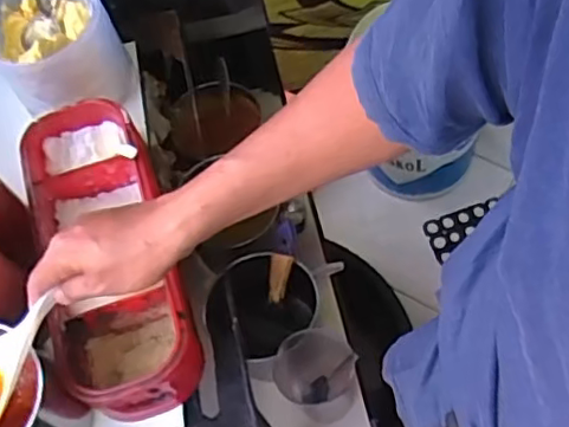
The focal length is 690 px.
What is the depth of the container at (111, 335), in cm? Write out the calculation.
Endpoints: (60, 107), (145, 419)
Physical span ≈ 30.1 cm
Apparent span = √((145 - 60)² + (419 - 107)²) = 323 px
Distance from the camera = focal length · physical span / apparent span = 690 · 30.1 / 323 = 64.3 cm
